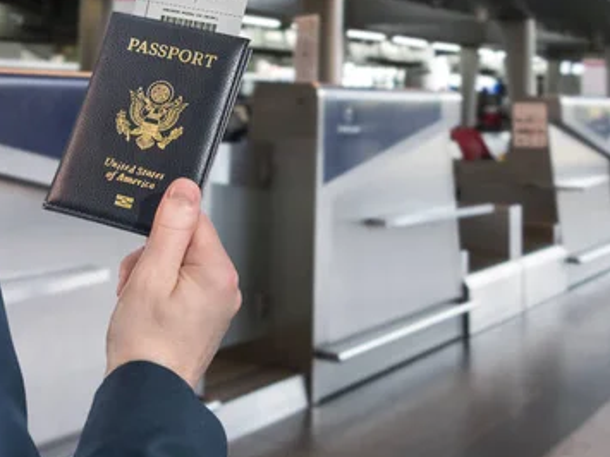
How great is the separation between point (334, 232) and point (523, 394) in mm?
1097

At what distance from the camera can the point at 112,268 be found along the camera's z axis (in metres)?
2.63

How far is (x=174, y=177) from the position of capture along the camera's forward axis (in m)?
0.69

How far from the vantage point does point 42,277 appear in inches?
94.5

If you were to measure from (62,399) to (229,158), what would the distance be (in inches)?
48.2

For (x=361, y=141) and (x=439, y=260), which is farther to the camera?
(x=439, y=260)

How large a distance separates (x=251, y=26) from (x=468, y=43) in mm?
6482

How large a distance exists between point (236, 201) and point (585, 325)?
2.39m

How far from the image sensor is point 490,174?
6121 millimetres

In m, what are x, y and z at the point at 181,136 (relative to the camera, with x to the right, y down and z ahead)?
(-0.11, -0.08, 0.69)

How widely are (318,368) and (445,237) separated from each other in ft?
4.05

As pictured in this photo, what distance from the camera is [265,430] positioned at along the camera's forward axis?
3033 mm

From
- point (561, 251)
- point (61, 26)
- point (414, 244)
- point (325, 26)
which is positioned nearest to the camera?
point (414, 244)

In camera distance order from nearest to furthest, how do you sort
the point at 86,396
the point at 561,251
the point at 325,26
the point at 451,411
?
the point at 86,396, the point at 451,411, the point at 561,251, the point at 325,26

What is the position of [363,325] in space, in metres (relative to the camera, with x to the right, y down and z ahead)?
(0.27, 0.45, 3.58)

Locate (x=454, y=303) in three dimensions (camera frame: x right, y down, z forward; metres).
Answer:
(0.82, 0.41, 4.22)

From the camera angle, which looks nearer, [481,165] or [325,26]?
[481,165]

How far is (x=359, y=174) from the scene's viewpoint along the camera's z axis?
348 centimetres

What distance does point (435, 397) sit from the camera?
132 inches

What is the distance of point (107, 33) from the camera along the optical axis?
73 cm

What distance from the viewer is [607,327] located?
4495 millimetres

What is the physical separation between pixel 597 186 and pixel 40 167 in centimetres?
497
